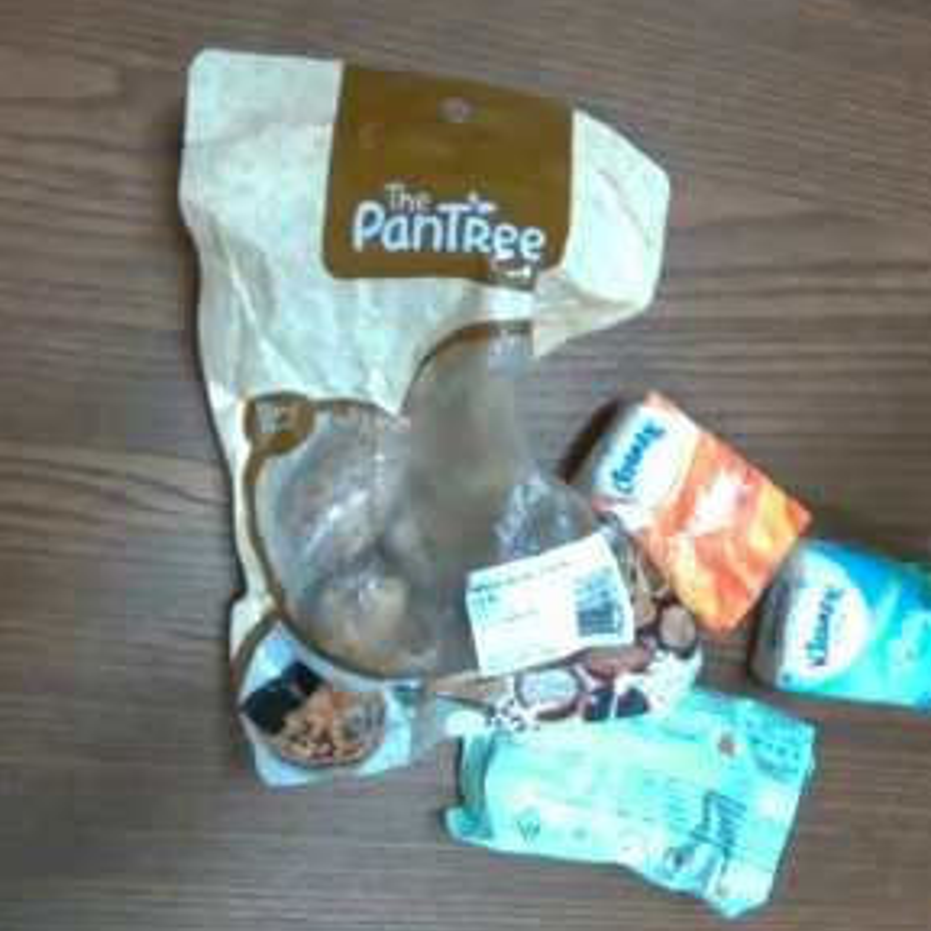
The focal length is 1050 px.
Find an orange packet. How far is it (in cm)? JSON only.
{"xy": [712, 522], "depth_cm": 35.1}
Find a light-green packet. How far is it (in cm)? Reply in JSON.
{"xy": [654, 793], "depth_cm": 34.5}
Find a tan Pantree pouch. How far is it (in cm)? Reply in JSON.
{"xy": [425, 214], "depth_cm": 28.7}
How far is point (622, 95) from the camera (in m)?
0.376
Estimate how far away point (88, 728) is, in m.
0.329
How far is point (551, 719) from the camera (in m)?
0.330
